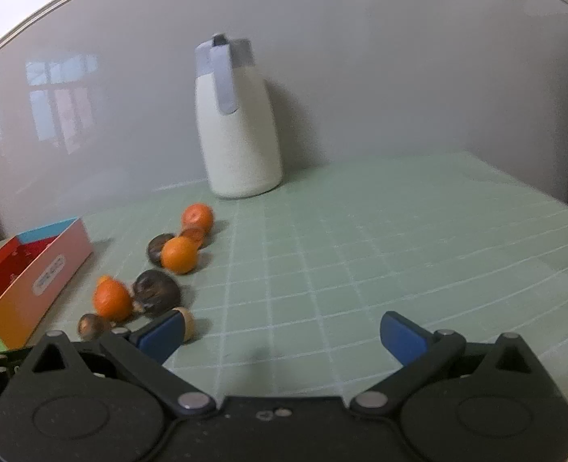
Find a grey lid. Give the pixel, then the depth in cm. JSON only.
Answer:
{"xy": [243, 54], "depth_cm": 39.1}

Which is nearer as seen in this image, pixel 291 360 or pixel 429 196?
pixel 291 360

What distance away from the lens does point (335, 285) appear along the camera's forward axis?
0.794 feet

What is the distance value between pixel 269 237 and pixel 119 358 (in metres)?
0.273

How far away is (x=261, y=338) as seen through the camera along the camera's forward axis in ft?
0.655

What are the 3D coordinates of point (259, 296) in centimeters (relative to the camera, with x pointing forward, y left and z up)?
(24.5, 2.0, -5.4)

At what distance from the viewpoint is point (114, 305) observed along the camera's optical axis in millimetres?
218

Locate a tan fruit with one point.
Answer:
(188, 322)

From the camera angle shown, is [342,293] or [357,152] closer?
[342,293]

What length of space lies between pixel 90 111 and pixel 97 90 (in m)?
0.045

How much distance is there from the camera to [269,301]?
0.238 meters

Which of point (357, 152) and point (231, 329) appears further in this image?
point (357, 152)

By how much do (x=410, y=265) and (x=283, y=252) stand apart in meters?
0.127

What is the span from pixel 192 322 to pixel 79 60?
60.8cm

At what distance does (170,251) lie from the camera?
0.279 metres

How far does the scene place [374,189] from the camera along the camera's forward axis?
0.431 meters

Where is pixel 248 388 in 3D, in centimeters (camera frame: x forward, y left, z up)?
(16.1, 2.1, -9.4)

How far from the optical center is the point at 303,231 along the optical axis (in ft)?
1.116

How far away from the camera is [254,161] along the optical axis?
1.470ft
